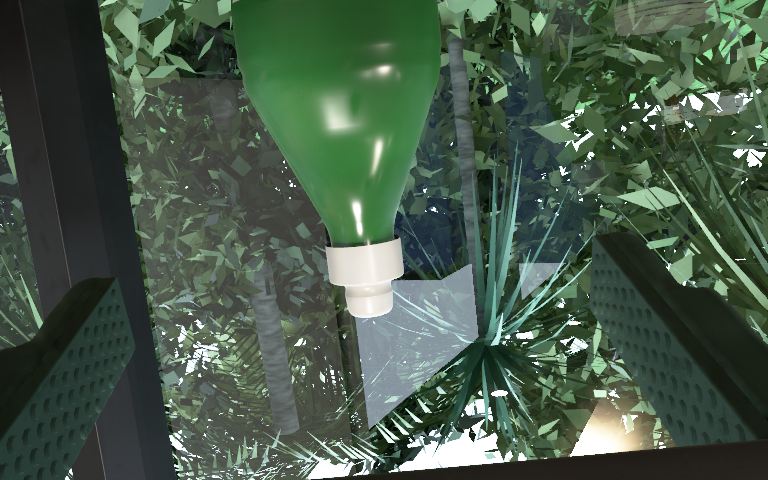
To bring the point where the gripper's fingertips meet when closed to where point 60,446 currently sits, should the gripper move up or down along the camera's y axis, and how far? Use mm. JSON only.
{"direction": "down", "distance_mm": 25}

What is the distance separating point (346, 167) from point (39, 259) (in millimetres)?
500

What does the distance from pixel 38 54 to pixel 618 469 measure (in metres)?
0.657

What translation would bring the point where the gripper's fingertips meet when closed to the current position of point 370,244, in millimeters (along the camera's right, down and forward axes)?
(1, -11, 98)

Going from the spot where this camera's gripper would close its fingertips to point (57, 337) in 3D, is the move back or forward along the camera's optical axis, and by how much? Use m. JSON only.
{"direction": "back", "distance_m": 0.029}

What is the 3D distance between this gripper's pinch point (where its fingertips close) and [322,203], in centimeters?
10.1

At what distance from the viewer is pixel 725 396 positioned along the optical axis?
103 millimetres

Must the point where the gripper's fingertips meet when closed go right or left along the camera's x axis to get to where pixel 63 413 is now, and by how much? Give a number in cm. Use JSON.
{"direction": "left", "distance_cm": 5.4}

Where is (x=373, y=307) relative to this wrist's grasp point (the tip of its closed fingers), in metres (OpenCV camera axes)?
(0.002, 0.014, 0.105)

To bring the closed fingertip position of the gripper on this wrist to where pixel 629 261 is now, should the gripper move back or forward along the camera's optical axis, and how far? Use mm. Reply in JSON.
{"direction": "back", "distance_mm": 18}

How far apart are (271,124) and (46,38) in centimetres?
46.6

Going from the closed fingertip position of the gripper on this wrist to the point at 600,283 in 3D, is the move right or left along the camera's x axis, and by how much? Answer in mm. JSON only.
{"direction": "right", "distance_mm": 56}

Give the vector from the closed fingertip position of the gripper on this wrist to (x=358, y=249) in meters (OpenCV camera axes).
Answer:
(-0.004, -0.009, 0.095)

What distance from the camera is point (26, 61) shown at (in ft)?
1.973

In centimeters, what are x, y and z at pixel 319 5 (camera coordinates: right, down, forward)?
(-2.2, -8.2, 23.7)

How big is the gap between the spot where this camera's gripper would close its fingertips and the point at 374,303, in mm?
105

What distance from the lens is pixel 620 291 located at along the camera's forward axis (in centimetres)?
14.1

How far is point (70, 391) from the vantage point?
13.1 centimetres

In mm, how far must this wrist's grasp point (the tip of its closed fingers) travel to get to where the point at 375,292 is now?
104

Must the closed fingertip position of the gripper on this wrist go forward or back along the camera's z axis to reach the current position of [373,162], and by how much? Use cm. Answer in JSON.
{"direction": "forward", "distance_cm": 8.9}
